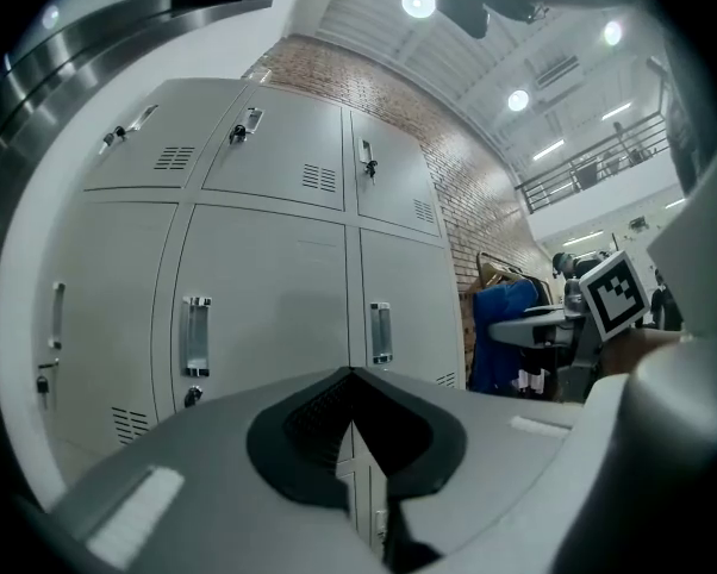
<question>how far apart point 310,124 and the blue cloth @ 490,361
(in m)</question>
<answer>0.612 metres</answer>
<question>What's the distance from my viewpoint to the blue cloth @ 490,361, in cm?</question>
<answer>20.5 centimetres</answer>
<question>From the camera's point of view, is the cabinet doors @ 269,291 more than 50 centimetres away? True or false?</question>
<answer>false</answer>
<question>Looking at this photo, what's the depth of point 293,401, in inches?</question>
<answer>2.6 inches</answer>
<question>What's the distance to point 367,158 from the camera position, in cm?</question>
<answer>40.9 centimetres</answer>
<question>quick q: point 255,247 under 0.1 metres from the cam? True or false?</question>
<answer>false</answer>
